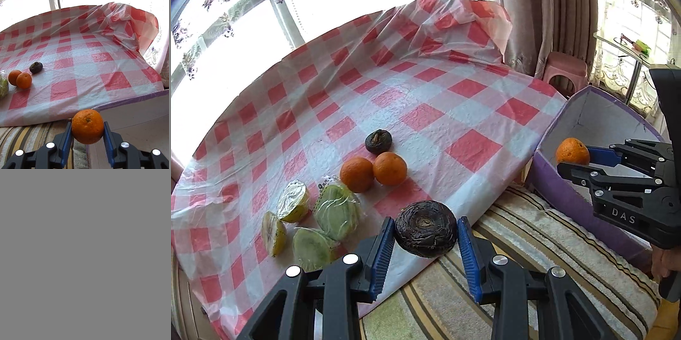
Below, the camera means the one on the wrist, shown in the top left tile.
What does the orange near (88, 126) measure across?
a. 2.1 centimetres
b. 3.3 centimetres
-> b. 3.3 centimetres
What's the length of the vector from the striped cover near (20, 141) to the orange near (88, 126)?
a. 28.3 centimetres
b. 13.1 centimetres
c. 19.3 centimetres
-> b. 13.1 centimetres
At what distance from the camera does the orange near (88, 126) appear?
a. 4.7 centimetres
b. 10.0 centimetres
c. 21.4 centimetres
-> b. 10.0 centimetres
